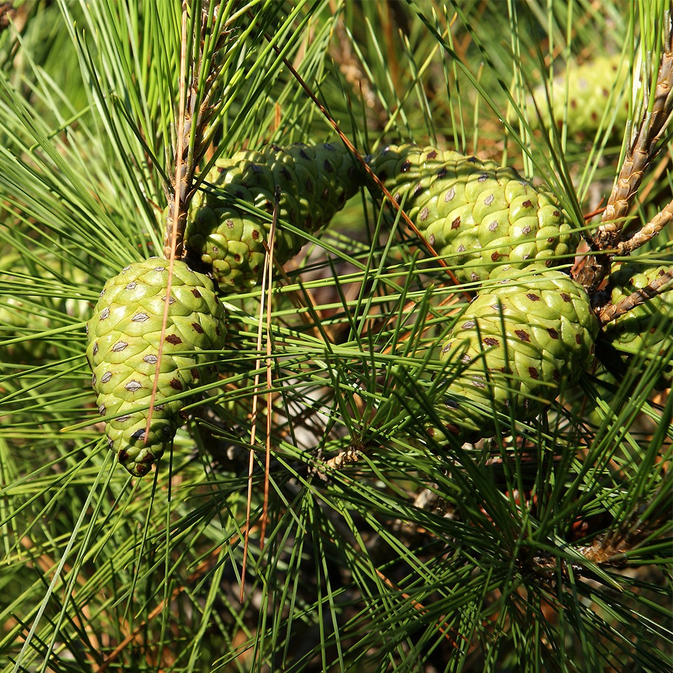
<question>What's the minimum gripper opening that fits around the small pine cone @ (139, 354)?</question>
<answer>Best guess: 5.0 centimetres.</answer>
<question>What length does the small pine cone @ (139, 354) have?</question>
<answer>My estimate is 8.2 centimetres.</answer>
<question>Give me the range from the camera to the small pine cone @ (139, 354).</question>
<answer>I'd say 36.2 centimetres.</answer>
